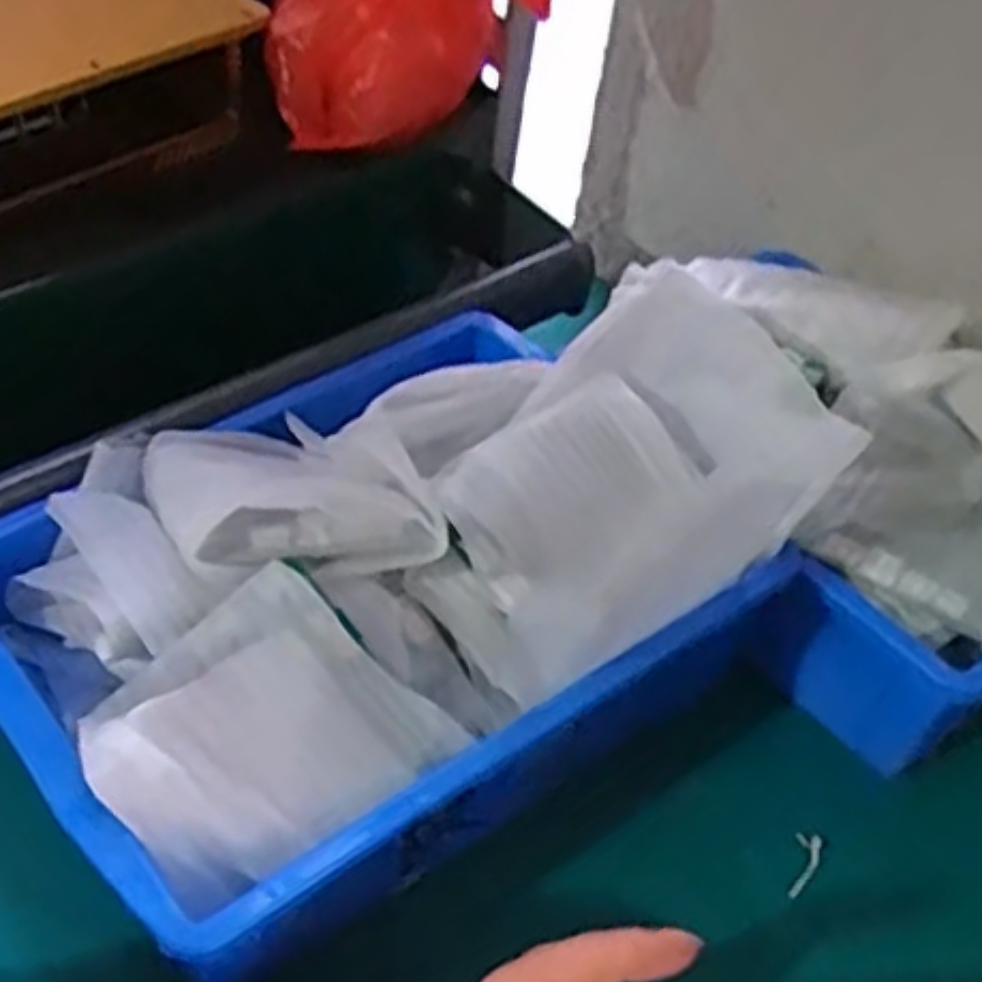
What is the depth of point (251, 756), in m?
0.393
